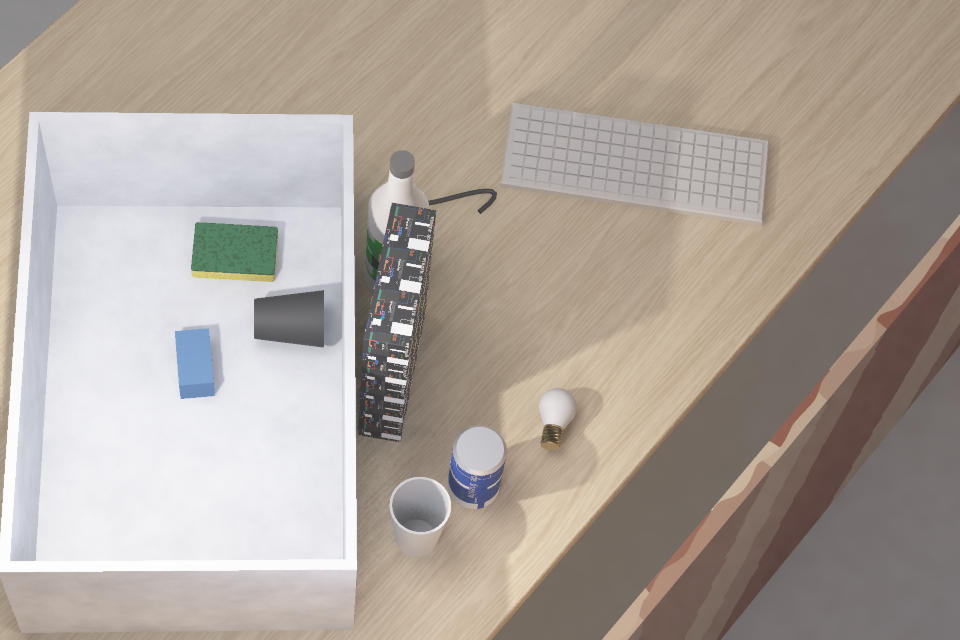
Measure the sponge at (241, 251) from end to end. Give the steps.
Physical size ≈ 10.8 cm
Endpoints: (193, 249), (276, 254)
Size in pixels = sqrt((276 - 193)^2 + (254 - 249)^2) = 83 px
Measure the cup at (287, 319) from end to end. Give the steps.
Physical size ≈ 8.8 cm
Endpoints: (254, 319), (323, 319)
Size in pixels = 323 - 254 = 69 px
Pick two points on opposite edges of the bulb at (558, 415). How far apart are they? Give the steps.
Physical size ≈ 7.6 cm
Endpoints: (558, 388), (558, 448)
Size in pixels = 448 - 388 = 60 px
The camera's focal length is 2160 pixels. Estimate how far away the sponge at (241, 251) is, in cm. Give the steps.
Depth = focal length * physical size / size in pixels = 2160 * 10.8 / 83 = 281.1 cm
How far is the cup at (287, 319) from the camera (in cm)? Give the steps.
Depth = focal length * physical size / size in pixels = 2160 * 8.8 / 69 = 275.5 cm
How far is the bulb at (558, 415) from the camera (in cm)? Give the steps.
Depth = focal length * physical size / size in pixels = 2160 * 7.6 / 60 = 273.6 cm
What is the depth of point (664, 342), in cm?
284.4
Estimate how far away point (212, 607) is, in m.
2.548
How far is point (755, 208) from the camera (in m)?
2.924
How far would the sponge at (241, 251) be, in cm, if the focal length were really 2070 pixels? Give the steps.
Depth = focal length * physical size / size in pixels = 2070 * 10.8 / 83 = 269.3 cm
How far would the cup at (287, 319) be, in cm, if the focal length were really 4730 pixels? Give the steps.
Depth = focal length * physical size / size in pixels = 4730 * 8.8 / 69 = 603.2 cm
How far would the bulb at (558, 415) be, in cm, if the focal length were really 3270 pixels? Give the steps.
Depth = focal length * physical size / size in pixels = 3270 * 7.6 / 60 = 414.2 cm
